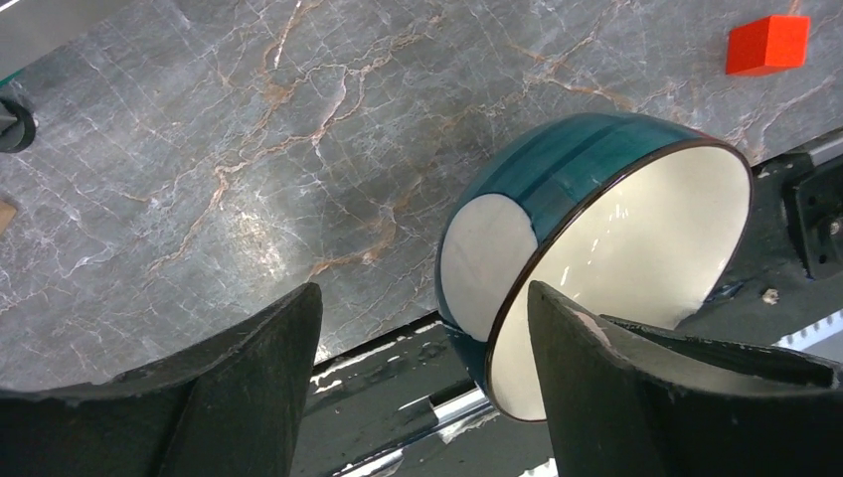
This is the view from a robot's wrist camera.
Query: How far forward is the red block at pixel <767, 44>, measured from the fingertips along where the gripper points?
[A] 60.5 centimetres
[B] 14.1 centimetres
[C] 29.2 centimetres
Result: B
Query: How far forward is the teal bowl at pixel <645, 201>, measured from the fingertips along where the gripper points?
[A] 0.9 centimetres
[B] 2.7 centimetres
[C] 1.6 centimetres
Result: B
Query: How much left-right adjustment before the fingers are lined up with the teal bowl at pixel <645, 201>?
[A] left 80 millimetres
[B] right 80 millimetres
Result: B
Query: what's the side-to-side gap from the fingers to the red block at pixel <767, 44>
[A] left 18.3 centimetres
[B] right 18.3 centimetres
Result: B
